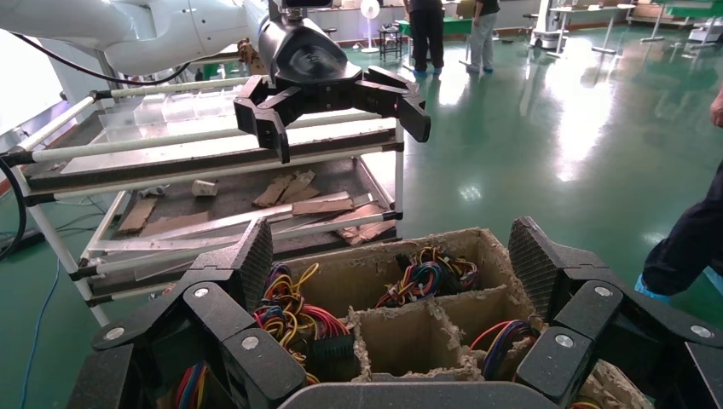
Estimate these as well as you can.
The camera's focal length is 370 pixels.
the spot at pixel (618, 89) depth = 4.15 m.
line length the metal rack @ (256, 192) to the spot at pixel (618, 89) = 4.38 m.
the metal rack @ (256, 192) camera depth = 1.60 m.
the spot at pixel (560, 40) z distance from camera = 5.89 m.
